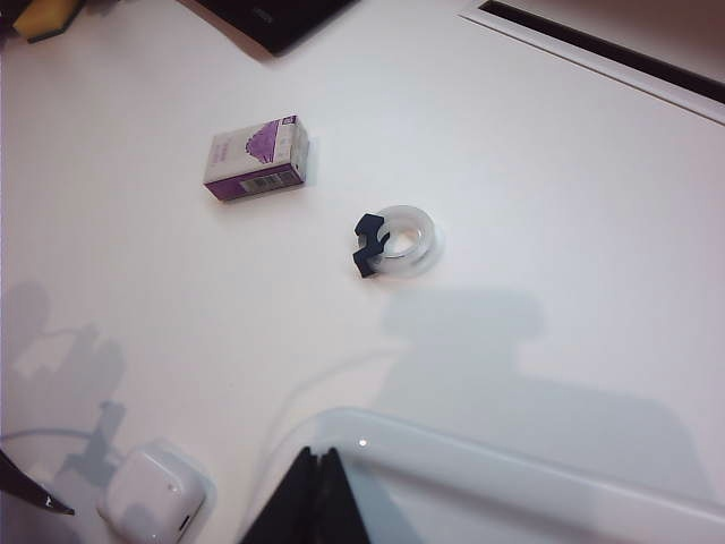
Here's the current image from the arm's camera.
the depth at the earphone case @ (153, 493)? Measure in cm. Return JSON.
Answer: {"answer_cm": 26.9}
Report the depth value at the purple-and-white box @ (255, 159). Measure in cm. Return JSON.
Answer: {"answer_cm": 39.2}
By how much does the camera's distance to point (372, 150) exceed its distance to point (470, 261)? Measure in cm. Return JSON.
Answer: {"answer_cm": 8.5}
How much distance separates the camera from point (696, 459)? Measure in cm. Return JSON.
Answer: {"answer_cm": 21.9}
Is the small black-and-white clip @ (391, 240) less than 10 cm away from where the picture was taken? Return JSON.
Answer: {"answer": false}
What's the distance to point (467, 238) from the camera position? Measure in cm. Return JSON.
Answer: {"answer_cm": 32.2}
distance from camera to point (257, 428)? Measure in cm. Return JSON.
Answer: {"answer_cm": 29.5}
